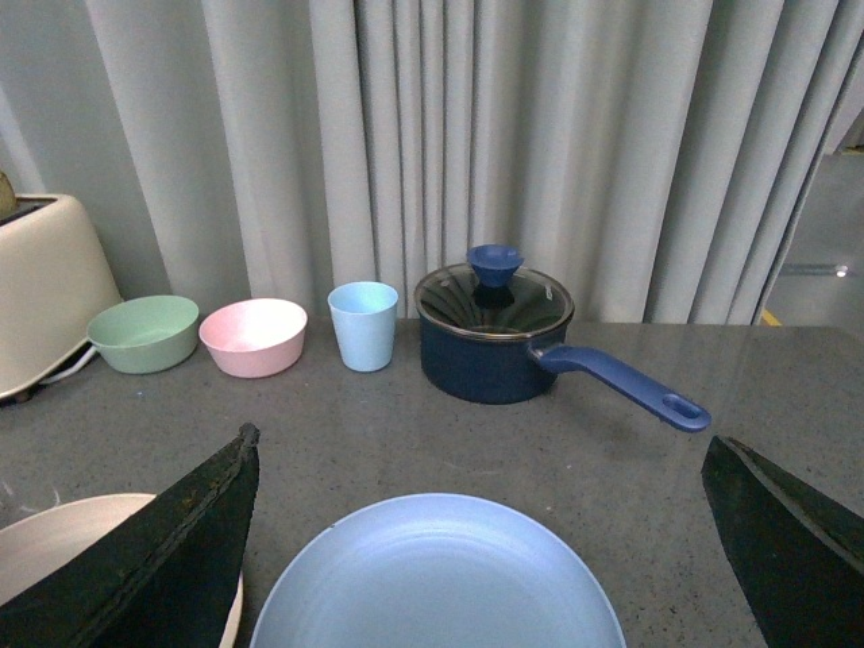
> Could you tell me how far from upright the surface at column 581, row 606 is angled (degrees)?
58
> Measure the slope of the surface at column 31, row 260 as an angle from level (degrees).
85
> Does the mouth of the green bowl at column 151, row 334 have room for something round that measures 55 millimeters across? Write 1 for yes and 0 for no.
1
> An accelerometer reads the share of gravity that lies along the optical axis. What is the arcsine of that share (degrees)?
30
